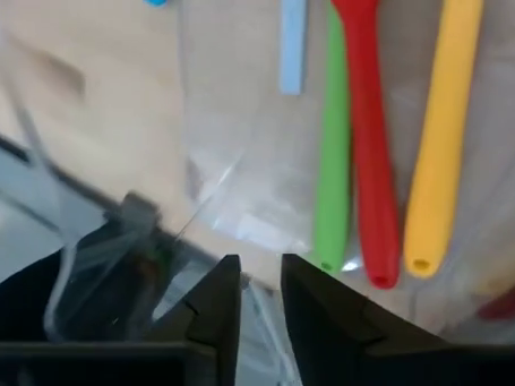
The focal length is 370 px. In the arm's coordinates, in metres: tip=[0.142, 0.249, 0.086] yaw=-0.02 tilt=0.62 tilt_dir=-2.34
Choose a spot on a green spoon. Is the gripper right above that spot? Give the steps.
Green spoon: pixel (333, 179)
Where the gripper would land: (329, 129)
Error right in the image ≈ 0.007 m
Error up in the image ≈ -0.025 m
Image right, in the arm's axes = (cos(yaw), sin(yaw)) = (cos(-0.02), sin(-0.02)) = (1.000, -0.020)
Image up, in the arm's axes = (-sin(yaw), cos(yaw)) = (0.020, 1.000)
Move = error right × image right + error up × image up = 0.007 × (1.000, -0.020) + (-0.025) × (0.020, 1.000) = (0.007, -0.025) m
Goal = tip + move = (0.142, 0.249) + (0.007, -0.025) = (0.149, 0.224) m
Length of the move = √(0.007² + (-0.025)²) = 0.026 m
Lined up (within 0.02 m)? 0.026 ≥ 0.02, so no
